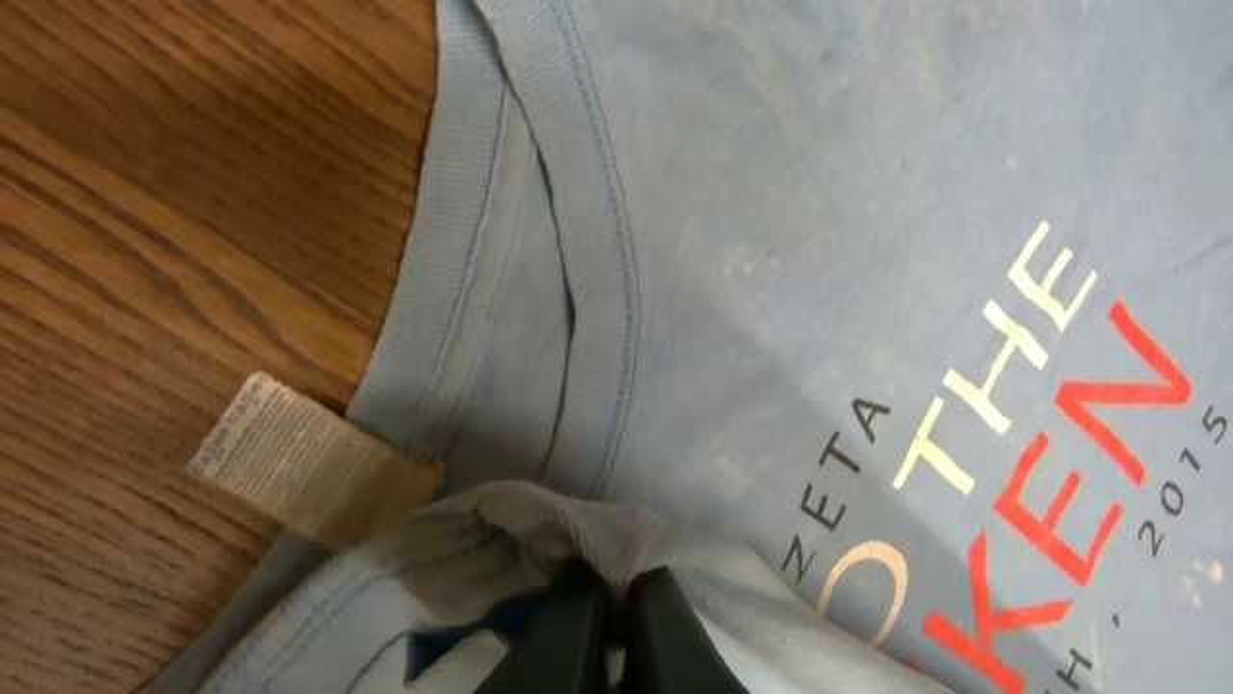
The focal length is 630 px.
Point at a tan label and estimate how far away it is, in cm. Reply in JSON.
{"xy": [289, 455], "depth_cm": 14.1}
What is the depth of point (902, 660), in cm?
20.3
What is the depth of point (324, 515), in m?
0.145
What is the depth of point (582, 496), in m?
0.163
